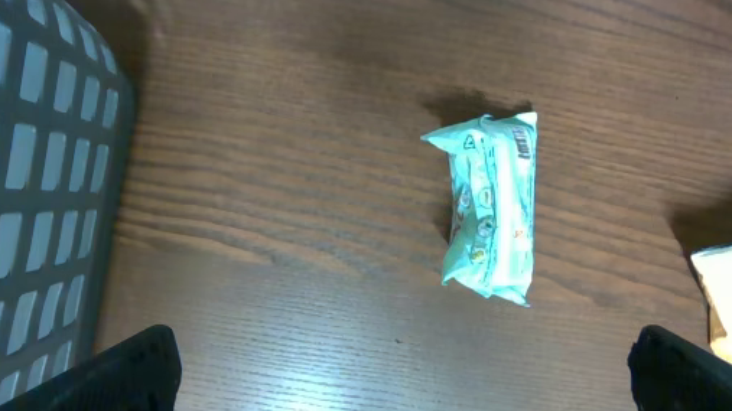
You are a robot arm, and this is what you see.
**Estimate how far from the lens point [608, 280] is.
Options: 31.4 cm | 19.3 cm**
31.4 cm

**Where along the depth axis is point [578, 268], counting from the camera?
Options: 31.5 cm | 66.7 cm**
31.5 cm

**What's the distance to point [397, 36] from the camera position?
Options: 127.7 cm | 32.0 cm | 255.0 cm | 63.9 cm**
32.0 cm

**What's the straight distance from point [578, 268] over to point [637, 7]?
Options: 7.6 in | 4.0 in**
7.6 in

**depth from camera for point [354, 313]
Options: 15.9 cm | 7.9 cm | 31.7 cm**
31.7 cm

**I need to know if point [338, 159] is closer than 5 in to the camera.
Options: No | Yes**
No

